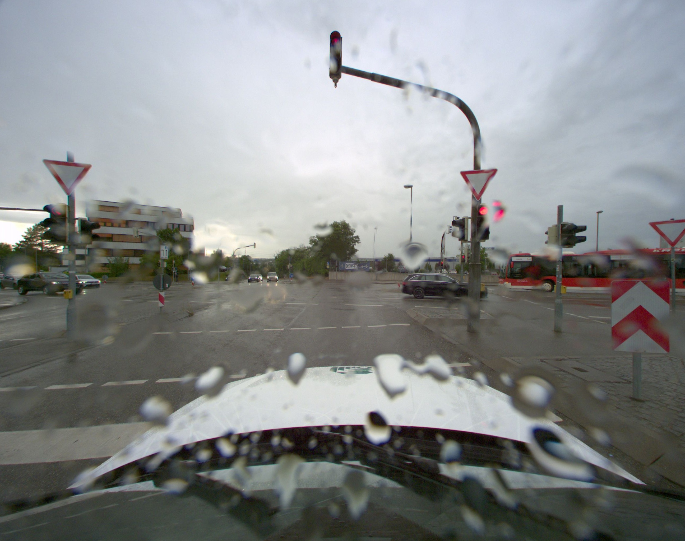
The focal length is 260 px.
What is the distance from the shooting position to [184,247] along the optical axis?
5492 centimetres

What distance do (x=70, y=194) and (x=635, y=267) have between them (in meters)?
28.7

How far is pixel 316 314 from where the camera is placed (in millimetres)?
9185

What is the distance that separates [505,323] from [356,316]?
4393 millimetres

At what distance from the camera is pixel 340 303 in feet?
40.9

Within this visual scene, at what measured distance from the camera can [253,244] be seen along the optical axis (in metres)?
42.1

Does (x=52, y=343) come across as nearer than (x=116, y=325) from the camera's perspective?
Yes

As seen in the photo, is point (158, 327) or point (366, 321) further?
point (158, 327)

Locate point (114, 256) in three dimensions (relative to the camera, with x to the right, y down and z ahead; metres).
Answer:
(-46.77, -2.47, 51.47)

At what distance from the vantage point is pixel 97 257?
53.9 meters

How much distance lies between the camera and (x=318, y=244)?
56621 mm

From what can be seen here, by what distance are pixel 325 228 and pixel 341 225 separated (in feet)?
12.9

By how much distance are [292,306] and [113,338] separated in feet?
20.7

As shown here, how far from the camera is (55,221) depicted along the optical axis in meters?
5.60

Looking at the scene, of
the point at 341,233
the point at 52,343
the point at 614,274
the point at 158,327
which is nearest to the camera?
the point at 52,343

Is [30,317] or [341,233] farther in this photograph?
[341,233]

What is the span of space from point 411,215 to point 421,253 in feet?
9.78

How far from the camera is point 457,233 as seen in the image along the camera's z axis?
20.7ft

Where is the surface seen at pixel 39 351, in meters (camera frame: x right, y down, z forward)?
(-6.18, 1.64, 5.15)

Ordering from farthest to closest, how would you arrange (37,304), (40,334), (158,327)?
(37,304) → (158,327) → (40,334)

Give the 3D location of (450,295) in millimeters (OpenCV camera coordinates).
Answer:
(5684, 1466, 14076)

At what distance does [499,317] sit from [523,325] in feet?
3.45

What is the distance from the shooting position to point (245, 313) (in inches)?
373
